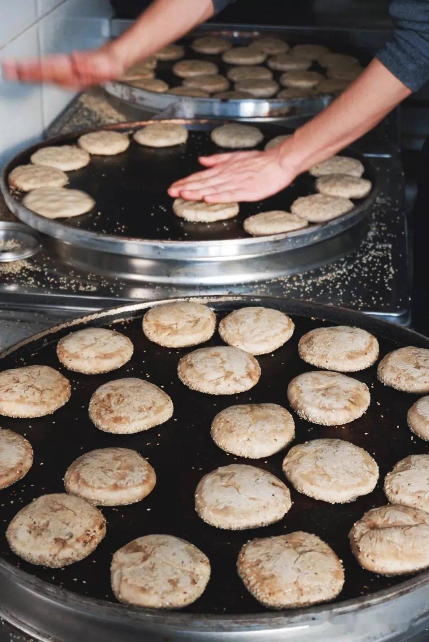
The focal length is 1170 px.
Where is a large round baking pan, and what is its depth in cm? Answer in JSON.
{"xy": [216, 103], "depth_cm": 211.0}
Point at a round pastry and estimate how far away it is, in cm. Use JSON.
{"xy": [291, 571], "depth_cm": 119.1}
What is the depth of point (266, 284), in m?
1.651
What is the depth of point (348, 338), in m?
1.458
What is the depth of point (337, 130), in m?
1.684
